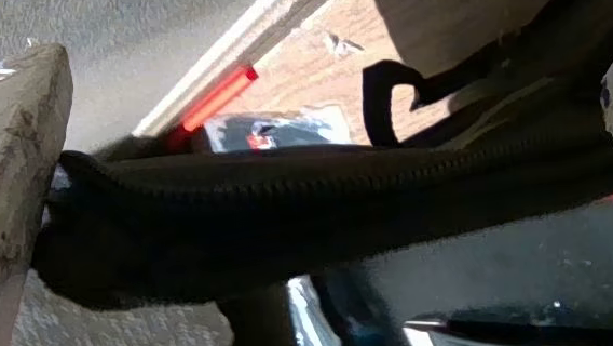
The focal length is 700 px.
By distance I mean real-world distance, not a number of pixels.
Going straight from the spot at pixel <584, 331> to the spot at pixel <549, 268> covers 2.8 centimeters.
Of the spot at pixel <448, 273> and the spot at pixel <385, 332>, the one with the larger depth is the spot at pixel <385, 332>.
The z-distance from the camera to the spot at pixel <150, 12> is 34.8 centimeters.
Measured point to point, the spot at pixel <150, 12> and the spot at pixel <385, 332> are 22.4 centimeters apart.
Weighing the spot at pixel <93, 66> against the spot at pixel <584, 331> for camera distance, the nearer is the spot at pixel <584, 331>.
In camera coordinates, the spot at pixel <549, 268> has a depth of 29.2 centimeters.
